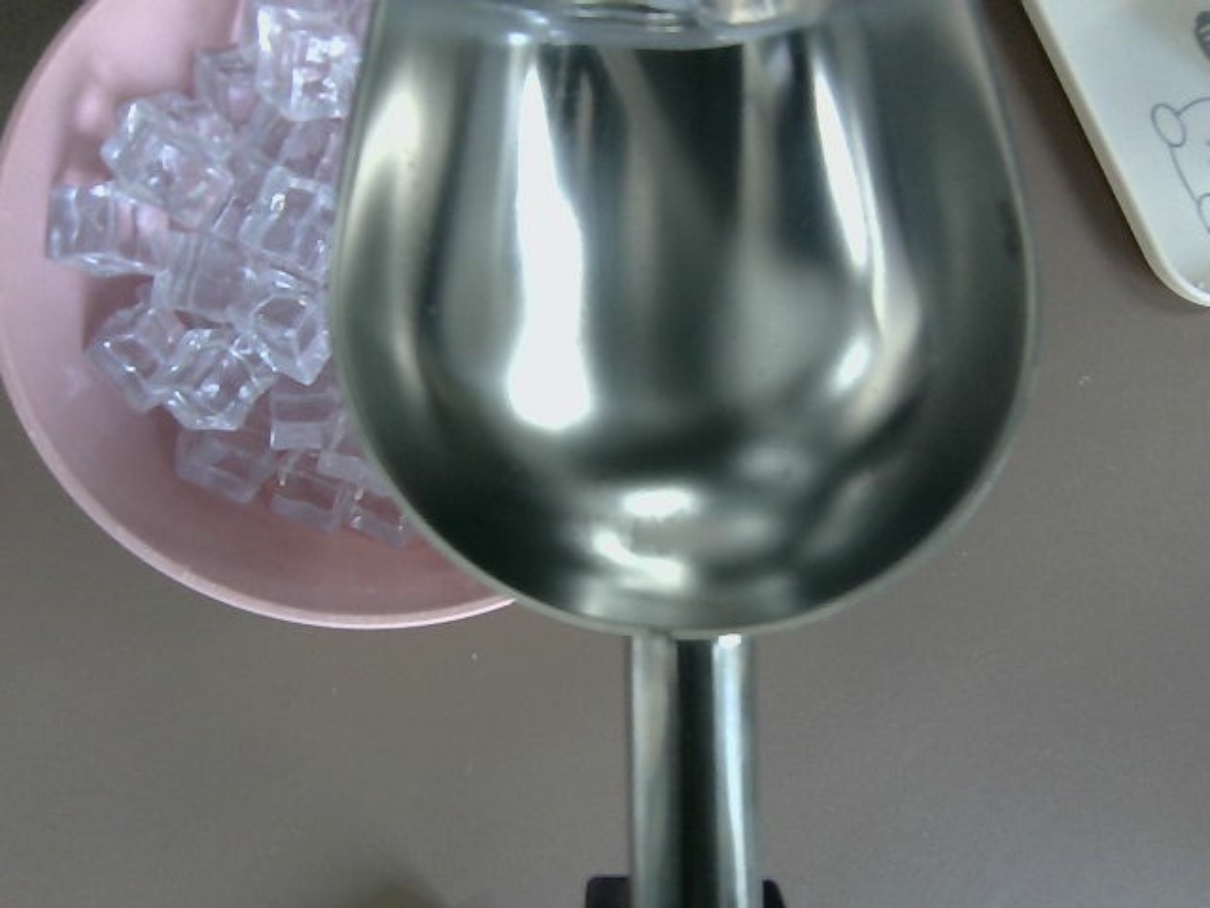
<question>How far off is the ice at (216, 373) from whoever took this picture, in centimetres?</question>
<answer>28.1 cm</answer>
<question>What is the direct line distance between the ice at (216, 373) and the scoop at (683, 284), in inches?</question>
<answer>7.3 in</answer>
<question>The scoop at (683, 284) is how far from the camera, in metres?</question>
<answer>0.161 m</answer>
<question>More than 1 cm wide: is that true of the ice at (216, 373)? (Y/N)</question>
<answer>Y</answer>
